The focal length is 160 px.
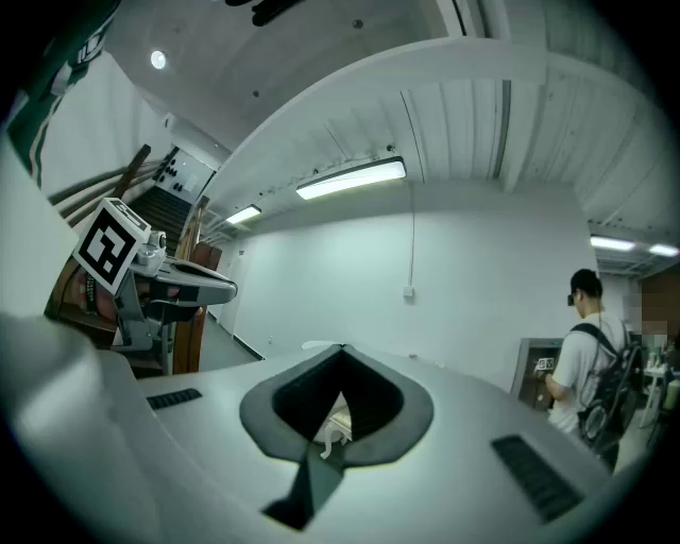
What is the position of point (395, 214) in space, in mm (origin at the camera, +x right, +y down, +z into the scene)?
(581, -589, 1620)

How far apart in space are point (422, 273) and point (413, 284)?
4.73 inches

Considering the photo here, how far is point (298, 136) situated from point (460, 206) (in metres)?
1.717

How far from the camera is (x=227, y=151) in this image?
6.491 feet

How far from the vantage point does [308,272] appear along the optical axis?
203.4 centimetres

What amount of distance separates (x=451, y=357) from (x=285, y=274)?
2.182 m

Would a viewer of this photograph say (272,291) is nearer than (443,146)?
No

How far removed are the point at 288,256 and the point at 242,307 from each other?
1452 mm

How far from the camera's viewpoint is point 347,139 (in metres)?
1.266

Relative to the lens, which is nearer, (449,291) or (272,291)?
(449,291)

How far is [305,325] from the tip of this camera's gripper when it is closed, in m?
1.881

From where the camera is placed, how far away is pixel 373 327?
1418 mm

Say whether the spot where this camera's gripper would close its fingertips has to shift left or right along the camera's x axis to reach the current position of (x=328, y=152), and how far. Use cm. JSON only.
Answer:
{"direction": "left", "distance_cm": 12.4}

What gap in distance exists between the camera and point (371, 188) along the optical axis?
185.9 cm

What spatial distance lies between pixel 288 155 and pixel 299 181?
0.404 meters

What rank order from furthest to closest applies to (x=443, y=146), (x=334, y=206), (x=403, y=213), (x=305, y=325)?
(x=334, y=206), (x=305, y=325), (x=403, y=213), (x=443, y=146)

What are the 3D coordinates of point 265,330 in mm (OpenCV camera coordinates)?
(-1148, 932, 2194)

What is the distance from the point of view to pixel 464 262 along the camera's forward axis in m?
1.153

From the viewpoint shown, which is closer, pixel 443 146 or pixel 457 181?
pixel 443 146

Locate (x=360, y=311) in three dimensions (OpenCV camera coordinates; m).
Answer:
(0.187, 0.417, 1.526)

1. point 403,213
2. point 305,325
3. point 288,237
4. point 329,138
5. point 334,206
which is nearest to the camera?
point 329,138

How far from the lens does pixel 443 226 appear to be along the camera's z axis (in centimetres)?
132.2

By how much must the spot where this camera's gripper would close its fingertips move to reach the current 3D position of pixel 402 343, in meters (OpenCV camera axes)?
(0.522, 0.582, 1.139)

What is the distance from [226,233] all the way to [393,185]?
4247 mm

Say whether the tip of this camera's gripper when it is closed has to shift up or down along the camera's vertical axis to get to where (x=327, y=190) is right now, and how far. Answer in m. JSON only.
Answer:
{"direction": "up", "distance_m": 0.860}

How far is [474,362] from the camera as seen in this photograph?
0.907 m

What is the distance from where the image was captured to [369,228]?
5.722ft
